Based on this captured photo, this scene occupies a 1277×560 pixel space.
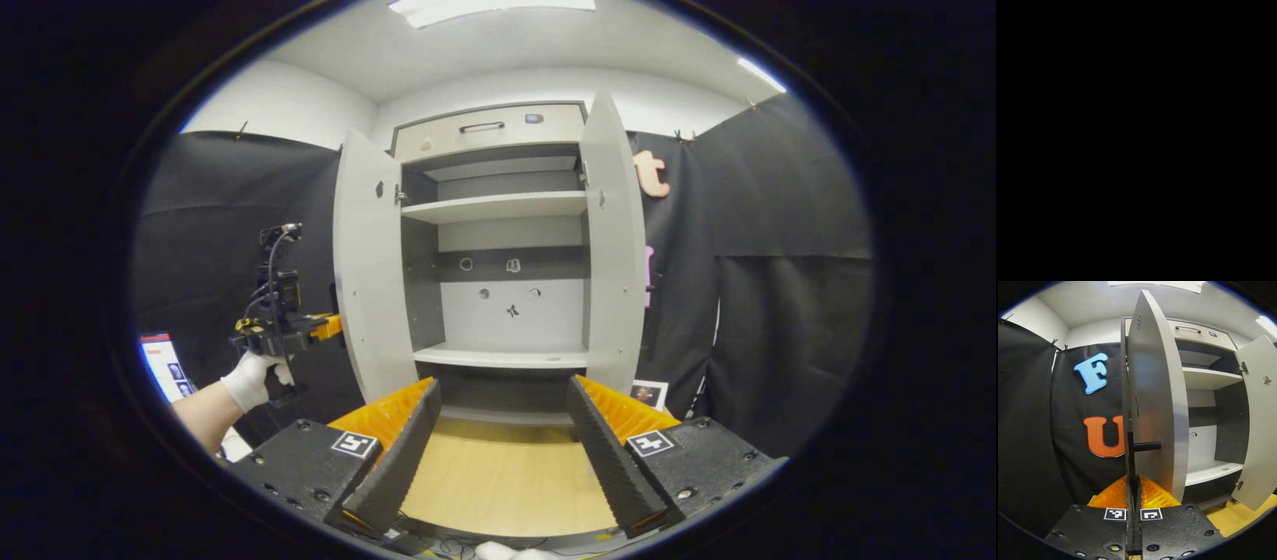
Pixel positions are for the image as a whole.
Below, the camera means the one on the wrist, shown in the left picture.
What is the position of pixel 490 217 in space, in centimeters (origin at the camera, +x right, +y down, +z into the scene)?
(-3.0, -23.6, 72.1)

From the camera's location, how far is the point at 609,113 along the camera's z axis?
0.802 ft

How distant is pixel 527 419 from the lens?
25.47 inches

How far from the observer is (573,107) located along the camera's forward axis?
474 millimetres

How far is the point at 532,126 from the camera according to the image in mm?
500

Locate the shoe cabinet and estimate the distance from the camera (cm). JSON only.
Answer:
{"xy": [498, 232], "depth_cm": 86.8}

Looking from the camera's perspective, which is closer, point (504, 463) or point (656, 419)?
point (656, 419)

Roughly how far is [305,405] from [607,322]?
1.436 meters

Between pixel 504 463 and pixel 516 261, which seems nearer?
pixel 504 463

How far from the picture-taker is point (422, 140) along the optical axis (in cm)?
54.3

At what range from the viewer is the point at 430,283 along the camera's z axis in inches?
32.55

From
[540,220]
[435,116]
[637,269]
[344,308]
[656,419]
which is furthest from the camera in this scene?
[540,220]

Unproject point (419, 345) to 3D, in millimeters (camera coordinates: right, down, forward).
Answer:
(-244, 208, 707)

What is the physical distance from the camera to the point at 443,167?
634 millimetres

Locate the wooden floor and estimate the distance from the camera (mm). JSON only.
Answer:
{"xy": [505, 474], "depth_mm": 518}

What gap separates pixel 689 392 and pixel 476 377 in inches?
46.76

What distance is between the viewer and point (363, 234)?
1.423 feet

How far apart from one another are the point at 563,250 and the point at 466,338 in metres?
0.526

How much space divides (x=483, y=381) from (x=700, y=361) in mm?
1118
